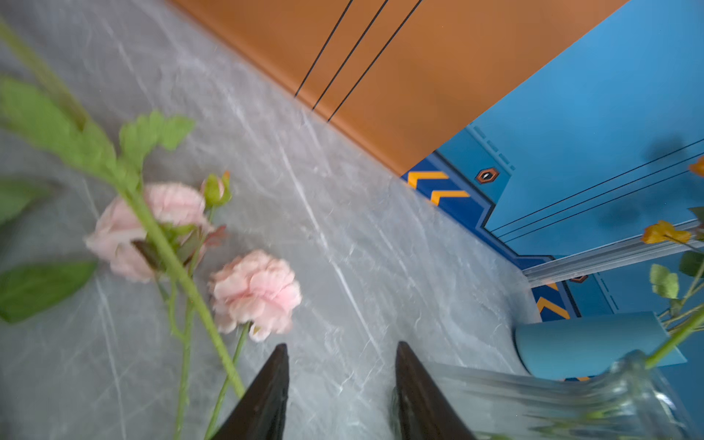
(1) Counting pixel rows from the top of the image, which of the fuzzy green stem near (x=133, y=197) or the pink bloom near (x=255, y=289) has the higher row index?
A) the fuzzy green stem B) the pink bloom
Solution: B) the pink bloom
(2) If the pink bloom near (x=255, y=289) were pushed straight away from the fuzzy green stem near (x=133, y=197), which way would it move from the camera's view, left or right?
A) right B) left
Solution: A) right
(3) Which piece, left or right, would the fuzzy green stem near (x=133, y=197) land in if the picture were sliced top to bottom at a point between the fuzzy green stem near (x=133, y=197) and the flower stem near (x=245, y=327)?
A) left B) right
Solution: A) left
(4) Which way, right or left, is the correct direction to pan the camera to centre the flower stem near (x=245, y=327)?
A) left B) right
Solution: A) left
